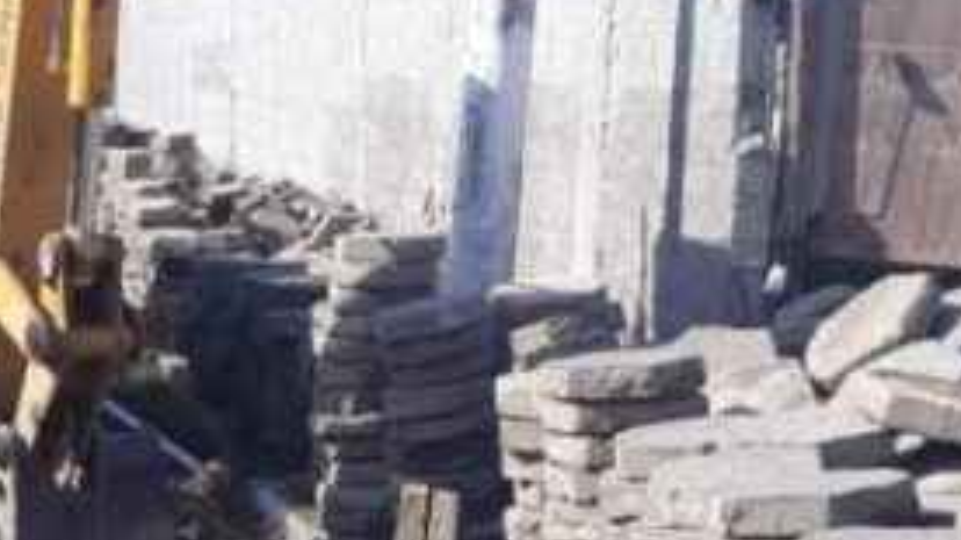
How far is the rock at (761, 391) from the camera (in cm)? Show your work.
Opposite edges: (708, 403), (811, 386)
Physical span ≈ 23.6 cm
Apparent span = √((811 − 708)² + (403 − 386)²) = 104 px
Focal length ≈ 2650 px
Distance = focal length × physical span ÷ apparent span = 2650 × 23.6 ÷ 104 = 601.3 cm
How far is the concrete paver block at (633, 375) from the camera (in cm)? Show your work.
Opposite edges: (540, 386), (705, 371)
Physical span ≈ 36.5 cm
Apparent span = √((705 − 540)² + (386 − 371)²) = 166 px
Distance = focal length × physical span ÷ apparent span = 2650 × 36.5 ÷ 166 = 582.7 cm
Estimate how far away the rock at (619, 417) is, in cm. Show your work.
Opposite edges: (540, 414), (697, 415)
Physical span ≈ 34.4 cm
Apparent span = √((697 − 540)² + (415 − 414)²) = 157 px
Distance = focal length × physical span ÷ apparent span = 2650 × 34.4 ÷ 157 = 580.6 cm
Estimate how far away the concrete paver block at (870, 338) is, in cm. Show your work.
Opposite edges: (803, 367), (937, 283)
Physical span ≈ 37.2 cm
Apparent span = √((937 − 803)² + (367 − 283)²) = 158 px
Distance = focal length × physical span ÷ apparent span = 2650 × 37.2 ÷ 158 = 623.9 cm
